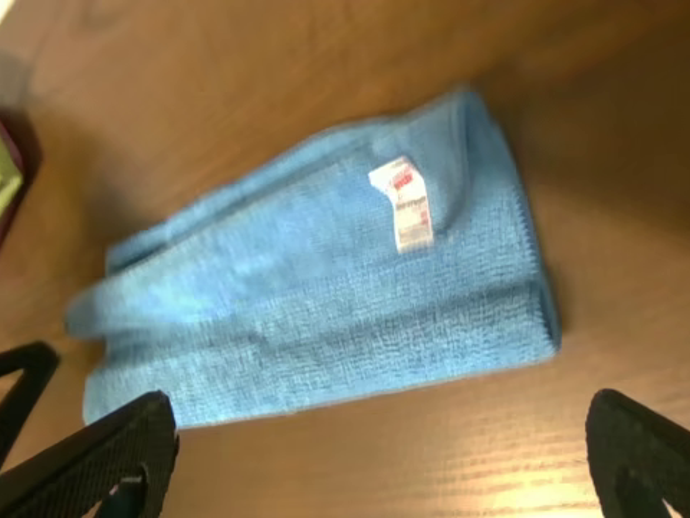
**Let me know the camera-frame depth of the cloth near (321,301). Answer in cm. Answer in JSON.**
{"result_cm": 22.3}

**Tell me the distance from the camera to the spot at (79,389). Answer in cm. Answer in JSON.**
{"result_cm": 37.8}

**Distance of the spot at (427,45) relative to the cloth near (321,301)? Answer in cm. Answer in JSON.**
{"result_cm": 12.6}

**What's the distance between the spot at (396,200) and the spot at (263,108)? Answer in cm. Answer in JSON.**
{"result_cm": 11.3}

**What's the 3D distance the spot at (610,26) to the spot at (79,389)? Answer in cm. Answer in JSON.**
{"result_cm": 41.7}

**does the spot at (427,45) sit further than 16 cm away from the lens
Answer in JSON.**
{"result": true}

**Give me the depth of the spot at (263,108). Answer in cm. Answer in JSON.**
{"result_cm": 26.2}

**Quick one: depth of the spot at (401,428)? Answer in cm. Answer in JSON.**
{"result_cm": 21.2}

